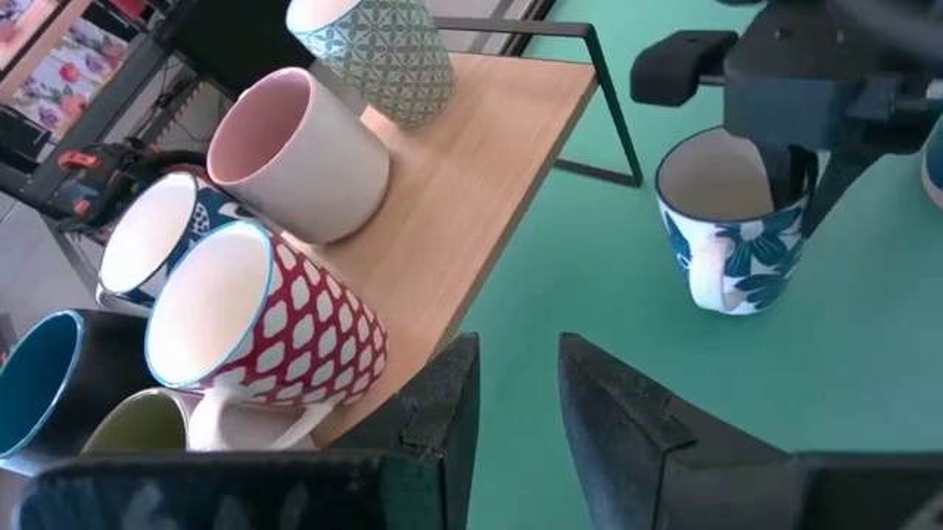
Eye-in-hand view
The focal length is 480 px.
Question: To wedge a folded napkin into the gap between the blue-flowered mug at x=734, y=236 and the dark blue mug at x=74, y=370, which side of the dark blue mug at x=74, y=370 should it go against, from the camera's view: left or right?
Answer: Right

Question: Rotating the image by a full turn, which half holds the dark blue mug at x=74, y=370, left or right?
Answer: Left

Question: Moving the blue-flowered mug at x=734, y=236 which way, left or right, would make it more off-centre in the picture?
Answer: Right

